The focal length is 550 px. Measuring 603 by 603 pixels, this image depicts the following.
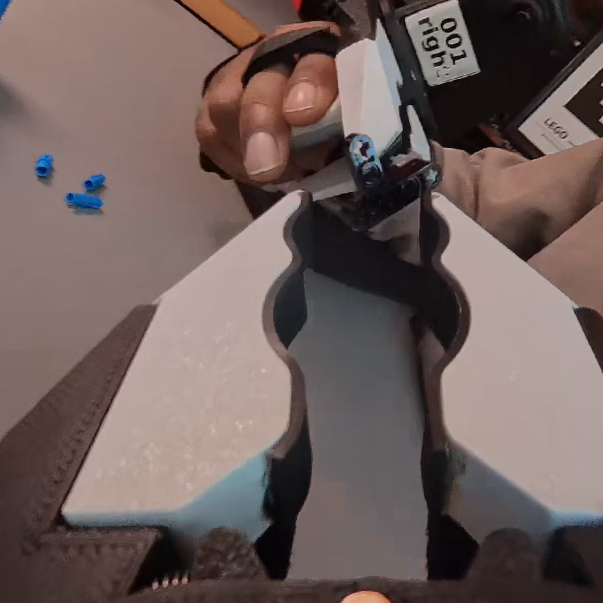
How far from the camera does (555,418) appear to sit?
0.239 feet

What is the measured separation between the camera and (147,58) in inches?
16.65

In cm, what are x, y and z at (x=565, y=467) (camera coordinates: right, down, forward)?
(3.3, 2.0, 6.7)

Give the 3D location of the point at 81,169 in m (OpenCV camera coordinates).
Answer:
(-0.099, -0.064, 0.268)

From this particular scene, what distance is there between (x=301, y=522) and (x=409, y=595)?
6.29 inches

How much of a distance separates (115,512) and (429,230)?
8.4 cm

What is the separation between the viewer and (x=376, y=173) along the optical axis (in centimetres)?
15.2

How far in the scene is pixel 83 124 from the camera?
297 millimetres

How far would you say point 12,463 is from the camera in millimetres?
76

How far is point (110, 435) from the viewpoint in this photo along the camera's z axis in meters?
0.078

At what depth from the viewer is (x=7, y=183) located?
230 mm

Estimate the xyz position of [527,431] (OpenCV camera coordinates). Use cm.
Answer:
(3.1, 1.7, 7.2)

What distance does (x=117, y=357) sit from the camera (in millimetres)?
90

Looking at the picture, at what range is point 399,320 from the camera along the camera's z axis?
0.390 meters
